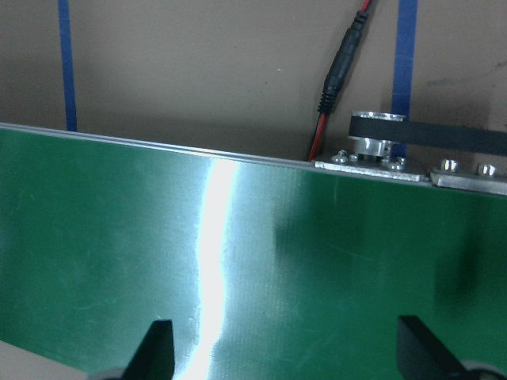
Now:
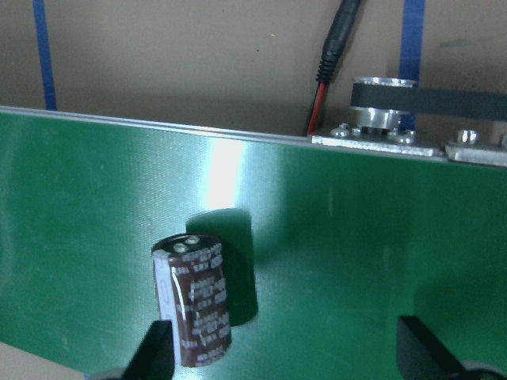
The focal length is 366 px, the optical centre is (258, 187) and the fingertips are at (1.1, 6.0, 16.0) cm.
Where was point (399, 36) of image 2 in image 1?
[392, 75]
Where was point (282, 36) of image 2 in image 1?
[288, 72]
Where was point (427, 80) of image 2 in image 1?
[416, 114]
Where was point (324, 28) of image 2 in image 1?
[325, 66]
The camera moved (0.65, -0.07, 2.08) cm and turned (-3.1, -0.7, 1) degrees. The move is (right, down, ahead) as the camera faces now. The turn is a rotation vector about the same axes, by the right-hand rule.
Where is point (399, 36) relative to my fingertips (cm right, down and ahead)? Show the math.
In image 1: (392, 75)
Lens distortion: small
Without the rotation = (392, 75) rotated by (3.1, 0.7, -1) degrees = (397, 50)
Shift in y = 50 - 36 = 14 px
Pixels from centre = 50 - 187 = -137 px
Depth = (focal length * move down - pixels from centre * move ahead) / shift = (366 * (-0.07) - (-137) * 2.08) / 14 = (-25.62 - (-284.96)) / 14 = 259.34 / 14 = 18.5 cm
Right of the camera = (x - centre x) * depth / focal length = (399 - 258) * 18.5 / 366 = 7.1 cm
Down from the camera = (y - centre y) * depth / focal length = (36 - 187) * 18.5 / 366 = -7.6 cm
Offset = (right, down, depth) - fingertips = (7.1, -7.6, 18.5) - (1.1, 6.0, 16.0) = (6.0, -13.6, 2.5) cm
Would the fingertips close on that exact spot? no
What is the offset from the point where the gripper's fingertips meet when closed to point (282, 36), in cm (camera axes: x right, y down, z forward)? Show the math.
In image 1: (288, 72)
Lens distortion: small
Without the rotation = (288, 72) rotated by (3.1, 0.7, -1) degrees = (291, 49)
Shift in y = 49 - 36 = 13 px
Pixels from centre = 49 - 187 = -138 px
Depth = (focal length * move down - pixels from centre * move ahead) / shift = (366 * (-0.07) - (-138) * 2.08) / 13 = (-25.62 - (-287.04)) / 13 = 261.42 / 13 = 20.1 cm
Right of the camera = (x - centre x) * depth / focal length = (282 - 258) * 20.1 / 366 = 1.3 cm
Down from the camera = (y - centre y) * depth / focal length = (36 - 187) * 20.1 / 366 = -8.3 cm
Offset = (right, down, depth) - fingertips = (1.3, -8.3, 20.1) - (1.1, 6.0, 16.0) = (0.2, -14.3, 4.1) cm
Would the fingertips close on that exact spot? no
